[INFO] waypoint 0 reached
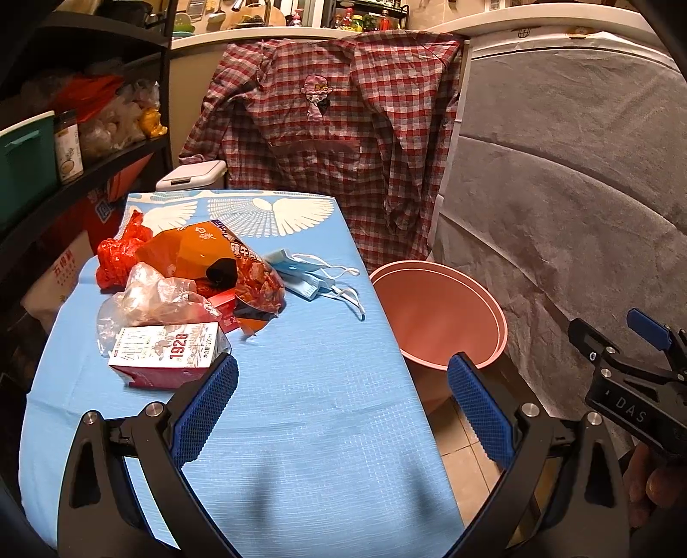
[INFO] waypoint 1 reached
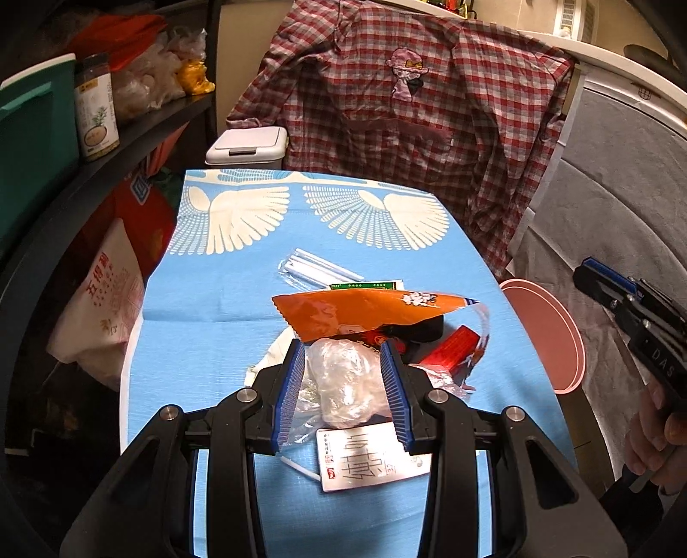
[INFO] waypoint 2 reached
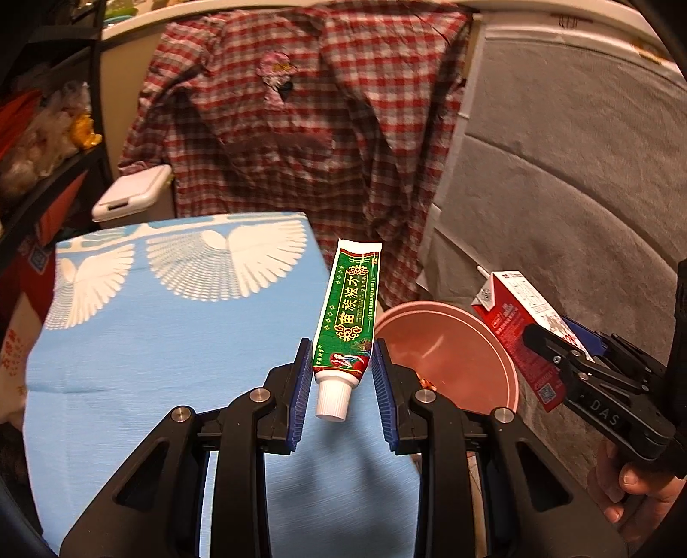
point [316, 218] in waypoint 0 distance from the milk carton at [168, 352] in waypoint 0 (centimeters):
37.8
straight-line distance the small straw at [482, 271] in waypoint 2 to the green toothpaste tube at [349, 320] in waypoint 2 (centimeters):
34.9
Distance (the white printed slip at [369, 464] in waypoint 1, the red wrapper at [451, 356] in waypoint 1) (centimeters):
12.4
